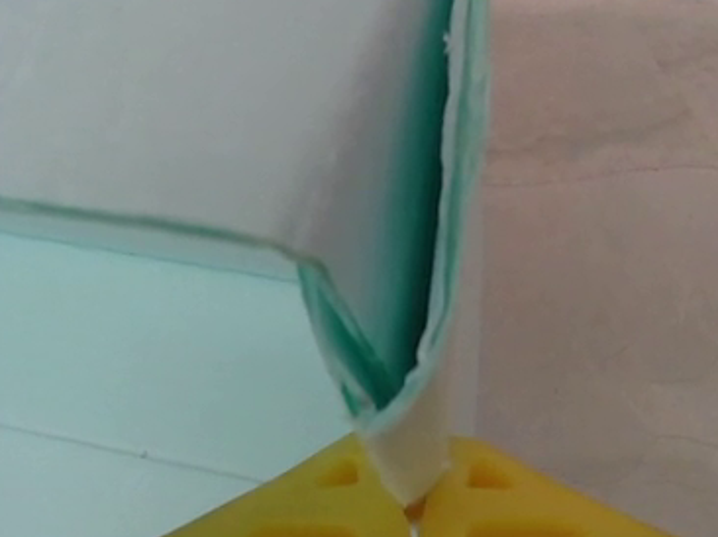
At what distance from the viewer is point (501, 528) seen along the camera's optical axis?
73 mm

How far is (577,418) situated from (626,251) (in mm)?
56

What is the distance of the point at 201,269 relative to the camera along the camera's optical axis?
6.69 inches

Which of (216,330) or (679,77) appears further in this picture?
(679,77)

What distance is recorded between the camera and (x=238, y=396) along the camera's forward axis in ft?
0.534

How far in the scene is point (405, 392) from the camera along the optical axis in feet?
0.255

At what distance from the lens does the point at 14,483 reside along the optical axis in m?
0.166

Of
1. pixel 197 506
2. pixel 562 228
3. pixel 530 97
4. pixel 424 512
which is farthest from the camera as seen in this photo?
pixel 530 97

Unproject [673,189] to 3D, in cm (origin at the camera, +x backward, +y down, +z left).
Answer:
(-24.5, -2.6, -10.3)

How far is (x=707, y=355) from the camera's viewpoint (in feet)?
0.728

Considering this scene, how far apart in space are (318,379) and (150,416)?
0.117 feet

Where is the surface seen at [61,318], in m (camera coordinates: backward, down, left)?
(-0.170, 0.010, 0.063)

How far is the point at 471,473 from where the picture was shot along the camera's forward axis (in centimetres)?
8.3

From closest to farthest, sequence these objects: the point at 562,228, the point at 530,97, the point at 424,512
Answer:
1. the point at 424,512
2. the point at 562,228
3. the point at 530,97

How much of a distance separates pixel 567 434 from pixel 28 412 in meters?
0.140

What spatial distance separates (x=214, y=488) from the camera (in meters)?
0.160

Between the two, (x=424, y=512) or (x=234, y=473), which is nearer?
(x=424, y=512)

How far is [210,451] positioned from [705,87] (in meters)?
0.206

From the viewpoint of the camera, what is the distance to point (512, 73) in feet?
0.910

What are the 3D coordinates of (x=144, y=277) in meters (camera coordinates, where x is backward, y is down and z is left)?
(-0.170, 0.002, 0.046)

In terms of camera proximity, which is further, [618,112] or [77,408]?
[618,112]

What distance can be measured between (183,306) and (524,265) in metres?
0.119

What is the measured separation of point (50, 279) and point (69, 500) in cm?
4.6
